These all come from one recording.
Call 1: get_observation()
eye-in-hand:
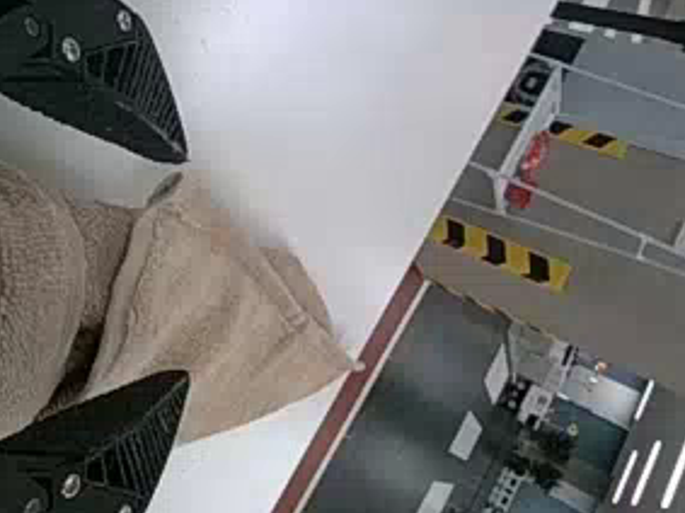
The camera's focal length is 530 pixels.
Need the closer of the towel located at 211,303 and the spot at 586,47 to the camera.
the towel located at 211,303
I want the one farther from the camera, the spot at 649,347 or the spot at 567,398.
the spot at 567,398
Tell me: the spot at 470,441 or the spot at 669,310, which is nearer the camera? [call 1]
the spot at 669,310
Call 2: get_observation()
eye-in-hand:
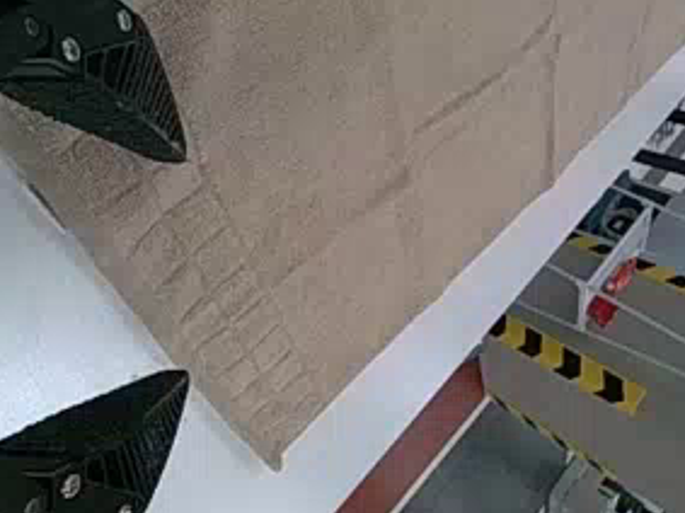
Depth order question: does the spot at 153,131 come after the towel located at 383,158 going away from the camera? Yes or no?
no
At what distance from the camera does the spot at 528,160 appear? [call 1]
around 197 centimeters
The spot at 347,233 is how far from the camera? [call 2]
around 38 centimeters
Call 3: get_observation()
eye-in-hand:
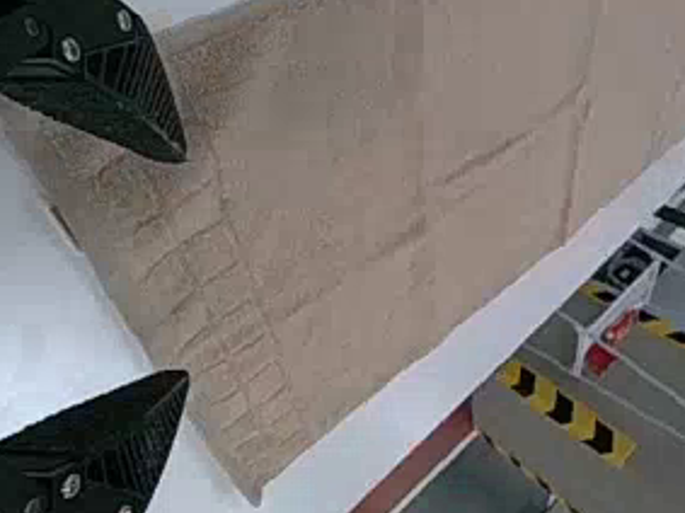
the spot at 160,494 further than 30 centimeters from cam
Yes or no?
yes
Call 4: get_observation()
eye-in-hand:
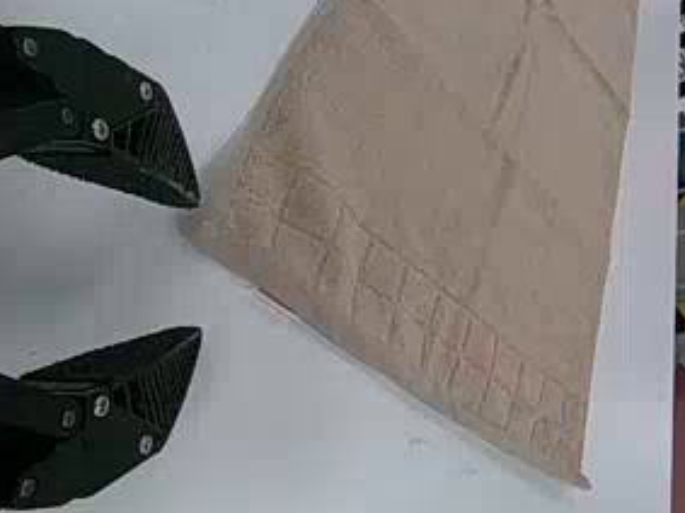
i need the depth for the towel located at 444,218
around 36 centimeters
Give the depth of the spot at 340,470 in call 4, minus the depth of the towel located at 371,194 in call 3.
-8 centimeters
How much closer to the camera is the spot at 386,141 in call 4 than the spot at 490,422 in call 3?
235 centimeters
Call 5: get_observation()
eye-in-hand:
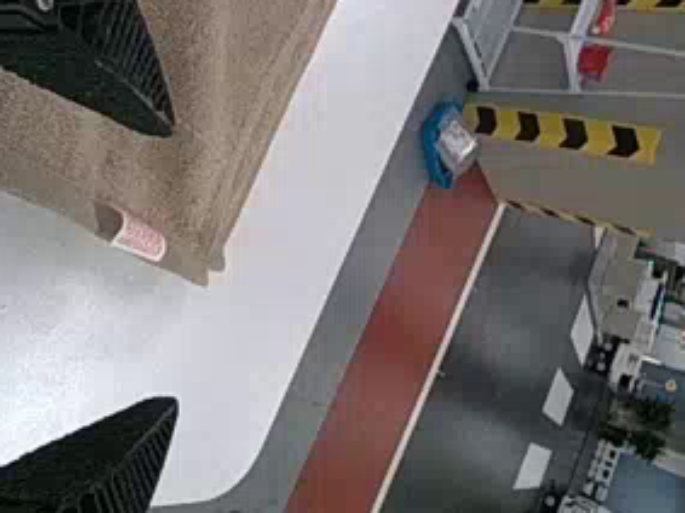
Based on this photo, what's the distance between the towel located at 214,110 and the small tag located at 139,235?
around 9 centimeters
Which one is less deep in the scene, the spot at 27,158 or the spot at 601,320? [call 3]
the spot at 27,158
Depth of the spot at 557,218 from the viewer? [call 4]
around 44 centimeters
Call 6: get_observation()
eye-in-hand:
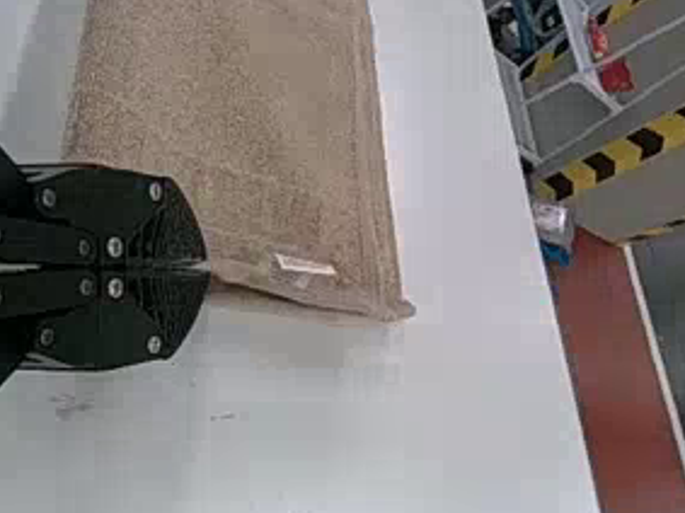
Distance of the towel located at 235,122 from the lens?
around 26 centimeters
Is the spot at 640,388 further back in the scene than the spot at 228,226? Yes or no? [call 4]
yes
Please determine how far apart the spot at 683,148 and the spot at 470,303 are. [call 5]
around 153 centimeters
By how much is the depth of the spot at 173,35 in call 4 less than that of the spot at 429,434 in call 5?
282 centimeters
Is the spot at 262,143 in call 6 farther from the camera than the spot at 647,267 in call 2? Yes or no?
no
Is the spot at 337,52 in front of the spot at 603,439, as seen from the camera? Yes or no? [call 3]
yes
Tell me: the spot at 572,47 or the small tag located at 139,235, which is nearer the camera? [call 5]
the small tag located at 139,235
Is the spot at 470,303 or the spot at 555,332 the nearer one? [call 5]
the spot at 470,303
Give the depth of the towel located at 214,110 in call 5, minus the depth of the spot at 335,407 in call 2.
-18 centimeters
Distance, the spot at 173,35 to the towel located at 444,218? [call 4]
around 20 centimeters
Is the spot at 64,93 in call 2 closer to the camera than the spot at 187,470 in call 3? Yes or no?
yes
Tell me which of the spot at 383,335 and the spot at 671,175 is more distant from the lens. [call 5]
the spot at 383,335
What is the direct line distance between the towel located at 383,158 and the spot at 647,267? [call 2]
around 241 centimeters
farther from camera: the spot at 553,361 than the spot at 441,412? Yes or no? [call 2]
no
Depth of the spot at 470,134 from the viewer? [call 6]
around 41 centimeters
